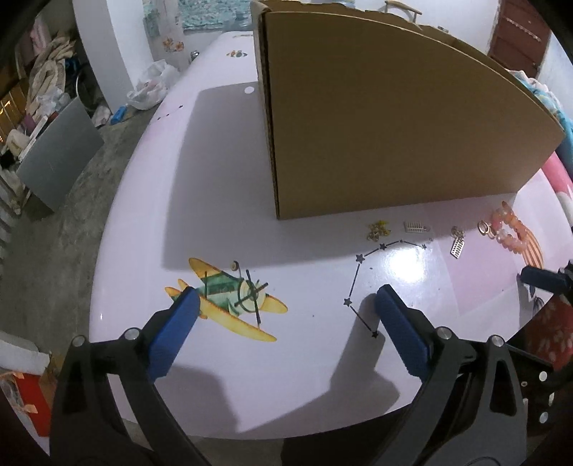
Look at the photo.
<question>Is pixel (296, 361) nearer to the camera than pixel (345, 275), or the other way round?</question>
<answer>pixel (296, 361)</answer>
<question>How far back from the lens is pixel (450, 134)?</question>
<answer>7.9 cm</answer>
<question>What's the z-distance of pixel (203, 60) from the camera?</question>
<answer>29.4 cm</answer>
<question>Depth to pixel (128, 345), please.</question>
<answer>5.4 cm</answer>
<question>How far off is pixel (450, 134) from pixel (289, 182)?</question>
<answer>8.7 cm</answer>
<question>How far is it from pixel (128, 345) over to pixel (228, 268)?</question>
<answer>7.4 cm</answer>
<question>How far from the camera would you say pixel (228, 268) is?</question>
<answer>12.3 cm</answer>
<question>How much distance separates the camera from pixel (289, 182)?</question>
<answer>10.6 cm</answer>
